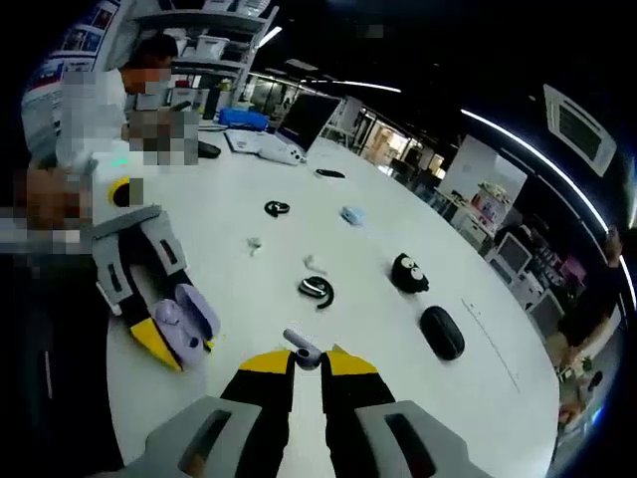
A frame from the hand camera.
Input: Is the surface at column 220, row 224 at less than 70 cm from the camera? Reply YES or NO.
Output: YES
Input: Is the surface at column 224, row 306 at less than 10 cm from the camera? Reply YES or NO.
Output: NO
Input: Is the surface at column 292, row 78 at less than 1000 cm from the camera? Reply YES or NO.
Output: YES
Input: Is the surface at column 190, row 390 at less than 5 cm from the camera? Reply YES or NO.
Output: NO
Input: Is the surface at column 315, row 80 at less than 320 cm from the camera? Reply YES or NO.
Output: NO
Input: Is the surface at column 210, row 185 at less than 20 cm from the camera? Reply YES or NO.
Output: NO
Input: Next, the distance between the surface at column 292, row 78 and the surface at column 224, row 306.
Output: Close to 664.3 cm.
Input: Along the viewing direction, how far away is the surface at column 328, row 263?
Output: It's roughly 29.6 cm from the lens.
